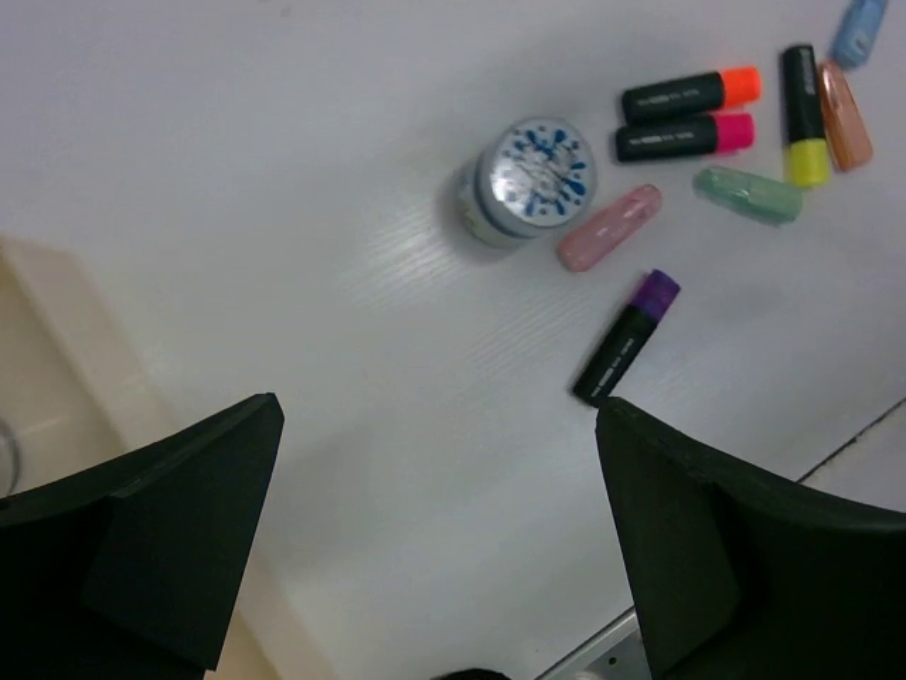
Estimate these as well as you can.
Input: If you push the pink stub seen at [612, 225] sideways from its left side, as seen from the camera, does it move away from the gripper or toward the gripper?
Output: away from the gripper
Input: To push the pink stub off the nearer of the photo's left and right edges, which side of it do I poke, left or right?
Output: left
